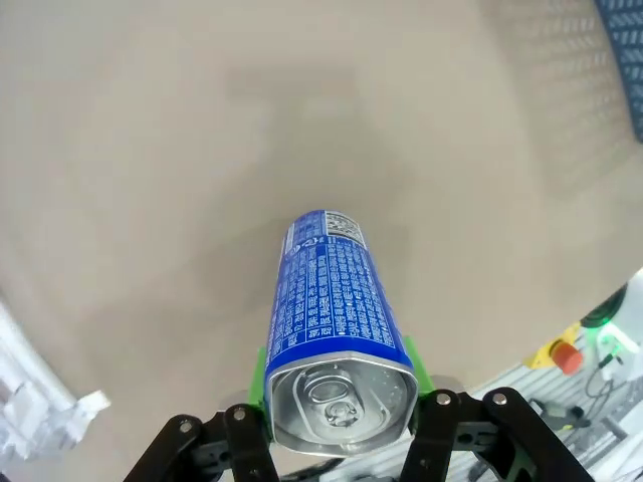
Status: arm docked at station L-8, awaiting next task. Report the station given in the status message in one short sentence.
The arm is docked at station L-8.
how far between the can seen at (336, 312) and the spot at (454, 31)
about 21.7 cm
The spot at (500, 339) farther than the spot at (454, 31) by?
about 9.4 cm
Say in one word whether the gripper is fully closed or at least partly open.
Open
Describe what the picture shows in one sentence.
A gripper with black and green fingers holds a blue and silver can above a plain beige surface, with a blue slotted object and some equipment near the edges.
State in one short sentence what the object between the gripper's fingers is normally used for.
It is normally used to hold a drink.
